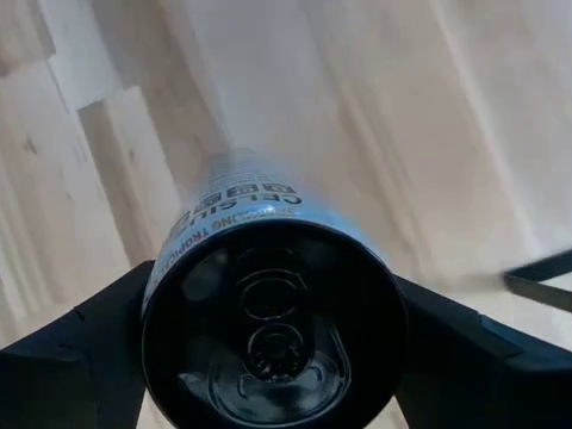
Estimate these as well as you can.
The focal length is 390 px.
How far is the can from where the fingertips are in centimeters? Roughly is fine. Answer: Approximately 4 cm.
